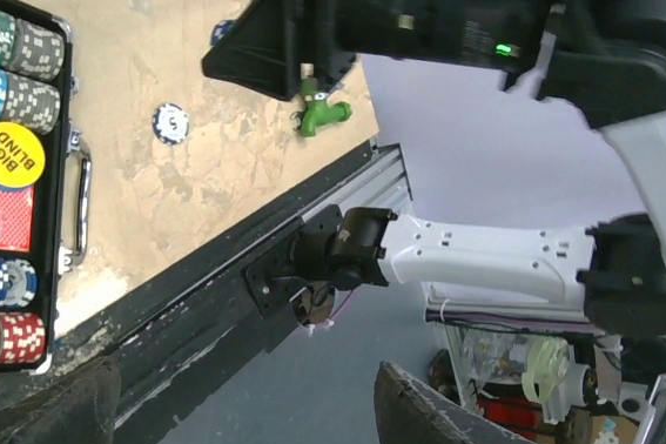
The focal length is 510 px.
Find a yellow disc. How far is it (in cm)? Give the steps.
Position in the image: (8, 155)
Opposite edges: (2, 188), (17, 125)
Size in pixels = √((17 - 2)² + (188 - 125)²) = 65 px
Real size ≈ 5.0 cm
Distance from the camera = focal length · real size / size in pixels = 510 · 5.0 / 65 = 39.2 cm
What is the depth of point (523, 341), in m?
0.981
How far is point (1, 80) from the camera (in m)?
0.374
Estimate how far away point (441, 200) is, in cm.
83.2
